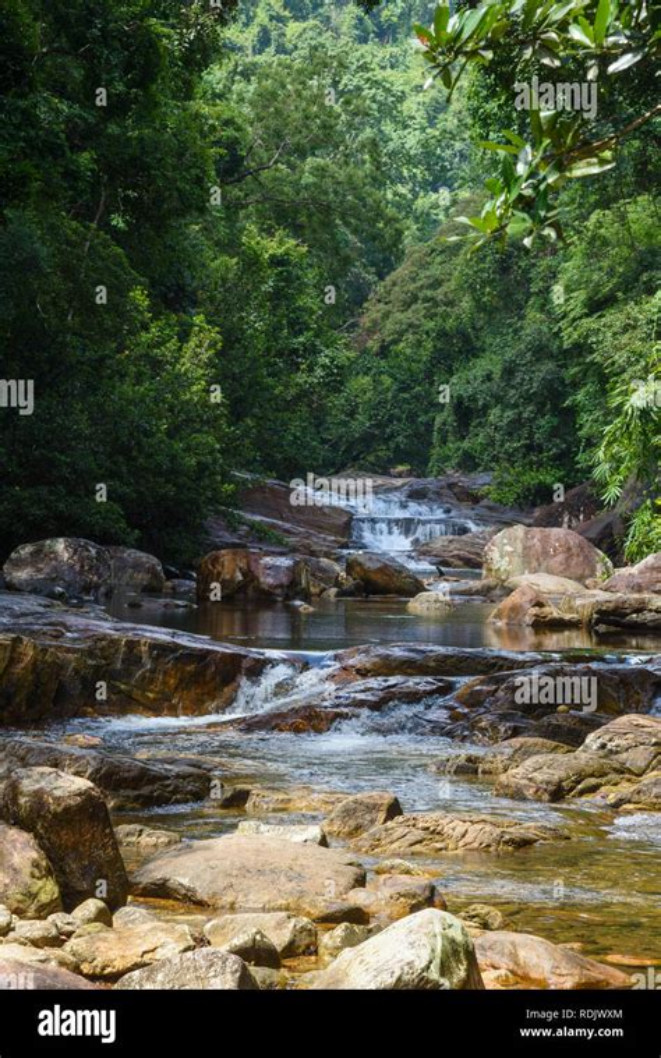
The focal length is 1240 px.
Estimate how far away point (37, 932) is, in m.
5.34
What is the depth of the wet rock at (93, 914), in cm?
567.6
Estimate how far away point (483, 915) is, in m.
6.00
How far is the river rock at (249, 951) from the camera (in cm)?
516.4
